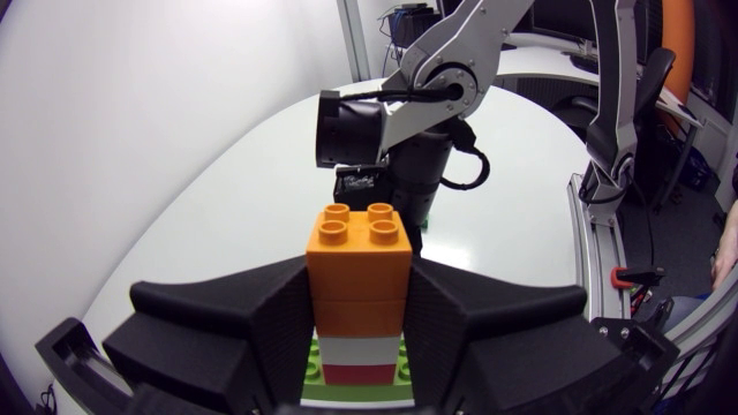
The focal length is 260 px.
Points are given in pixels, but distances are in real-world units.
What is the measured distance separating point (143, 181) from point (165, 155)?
0.307 feet

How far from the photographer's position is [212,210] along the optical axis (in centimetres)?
51.4

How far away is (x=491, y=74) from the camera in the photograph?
7.06 inches

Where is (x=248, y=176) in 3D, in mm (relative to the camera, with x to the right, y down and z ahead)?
(-255, -25, 581)

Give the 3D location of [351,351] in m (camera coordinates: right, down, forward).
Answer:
(-0.002, 0.069, 0.096)

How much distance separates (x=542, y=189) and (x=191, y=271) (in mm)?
655

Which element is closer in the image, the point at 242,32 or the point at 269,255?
the point at 269,255

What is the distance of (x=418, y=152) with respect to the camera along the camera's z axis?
0.731 ft

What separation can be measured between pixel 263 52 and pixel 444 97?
0.810m

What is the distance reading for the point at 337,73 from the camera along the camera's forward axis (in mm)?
1179

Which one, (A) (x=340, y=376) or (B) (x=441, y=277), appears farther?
(A) (x=340, y=376)

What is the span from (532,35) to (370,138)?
2104 mm

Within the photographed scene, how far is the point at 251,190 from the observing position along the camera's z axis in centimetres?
53.8

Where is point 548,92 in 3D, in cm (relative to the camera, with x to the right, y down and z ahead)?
(129.6, -63.9, 133.7)

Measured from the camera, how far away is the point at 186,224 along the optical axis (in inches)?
19.53

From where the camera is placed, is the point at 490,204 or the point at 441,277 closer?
the point at 441,277

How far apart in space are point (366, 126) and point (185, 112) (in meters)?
0.620

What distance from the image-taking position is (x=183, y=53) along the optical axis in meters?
0.517

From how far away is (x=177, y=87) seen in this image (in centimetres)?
53.3

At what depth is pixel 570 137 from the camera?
47.9 centimetres

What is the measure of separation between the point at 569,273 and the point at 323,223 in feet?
1.225

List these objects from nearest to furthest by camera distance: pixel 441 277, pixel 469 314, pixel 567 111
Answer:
1. pixel 469 314
2. pixel 441 277
3. pixel 567 111

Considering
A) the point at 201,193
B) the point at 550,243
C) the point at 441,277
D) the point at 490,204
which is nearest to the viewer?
the point at 441,277
